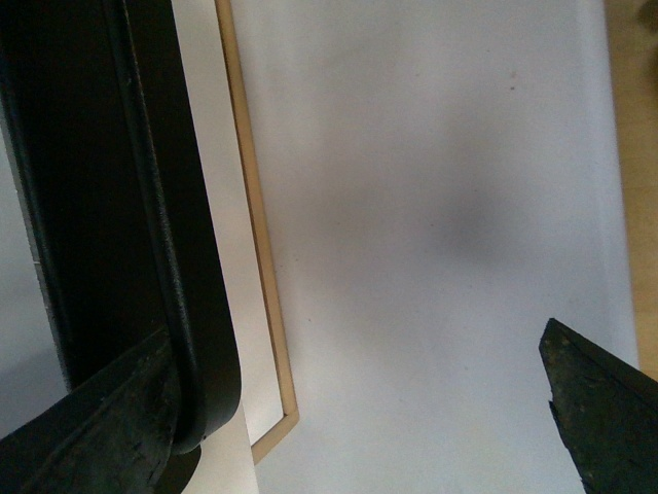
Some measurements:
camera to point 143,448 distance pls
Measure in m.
0.078
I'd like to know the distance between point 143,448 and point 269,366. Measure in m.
0.189
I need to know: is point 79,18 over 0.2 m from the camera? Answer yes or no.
No
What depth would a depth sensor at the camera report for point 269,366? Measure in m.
0.263
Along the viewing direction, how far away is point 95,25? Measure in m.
0.085
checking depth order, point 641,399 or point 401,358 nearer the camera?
point 641,399
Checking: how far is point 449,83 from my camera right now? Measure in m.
0.203
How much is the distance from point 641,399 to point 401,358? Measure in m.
0.173
